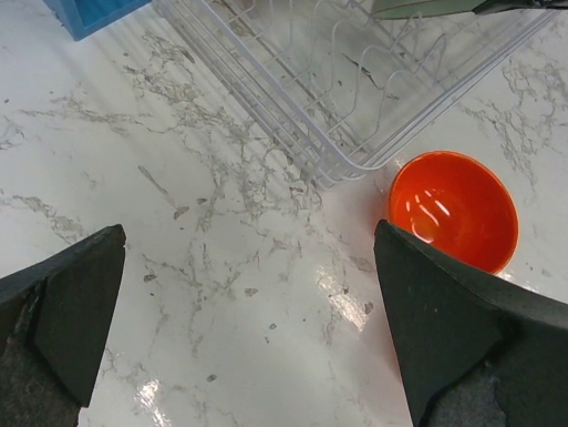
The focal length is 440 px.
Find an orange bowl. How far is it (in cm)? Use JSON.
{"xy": [447, 200], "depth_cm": 39.1}
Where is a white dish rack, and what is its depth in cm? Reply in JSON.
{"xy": [341, 84], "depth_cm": 44.9}
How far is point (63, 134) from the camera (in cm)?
39.3
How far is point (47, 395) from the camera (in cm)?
9.4
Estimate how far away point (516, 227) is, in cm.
35.4
